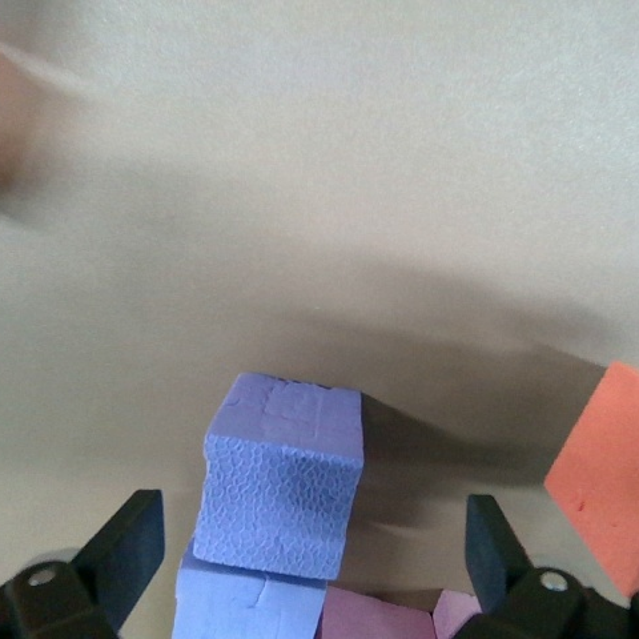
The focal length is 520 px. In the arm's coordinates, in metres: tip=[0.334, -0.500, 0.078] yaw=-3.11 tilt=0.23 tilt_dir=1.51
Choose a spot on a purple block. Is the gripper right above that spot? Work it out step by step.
Purple block: at (286, 473)
Going straight down, the gripper lands at: (322, 474)
Gap right in the image ≈ -0.013 m
Gap up in the image ≈ 0.000 m
Image right, in the arm's axes = (cos(yaw), sin(yaw)) = (cos(-3.11), sin(-3.11)) = (-1.000, -0.032)
Image up, in the arm's axes = (-sin(yaw), cos(yaw)) = (0.032, -1.000)
Move = gap right × image right + gap up × image up = -0.013 × (-1.000, -0.032) + 0.000 × (0.032, -1.000) = (0.013, 0.000) m
Goal = tip + move = (0.334, -0.500) + (0.013, 0.000) = (0.347, -0.500) m
Distance to move = √(0.013² + 0.000²) = 0.013 m
Lined up (within 0.02 m)? 0.013 < 0.02, so yes
